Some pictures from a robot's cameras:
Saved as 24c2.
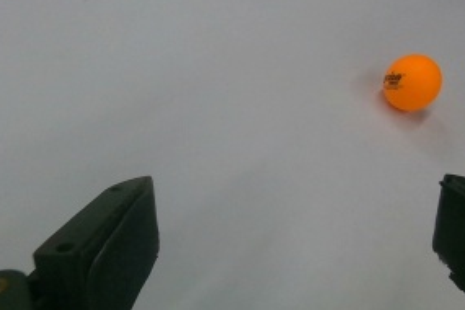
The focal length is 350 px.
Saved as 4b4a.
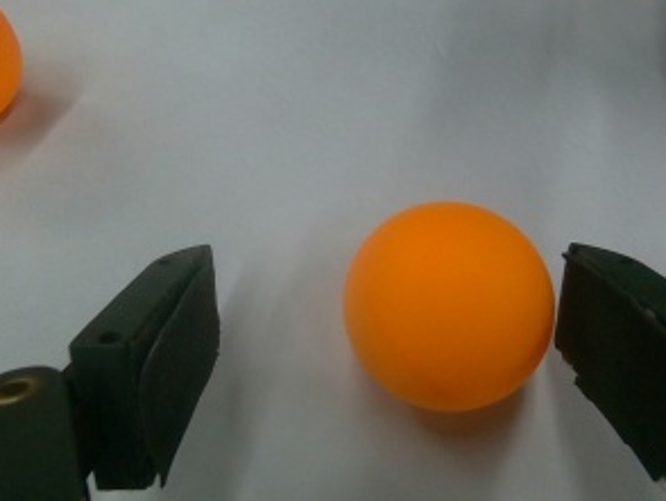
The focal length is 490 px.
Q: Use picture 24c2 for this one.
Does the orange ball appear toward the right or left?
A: Right.
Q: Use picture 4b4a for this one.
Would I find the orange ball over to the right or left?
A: Right.
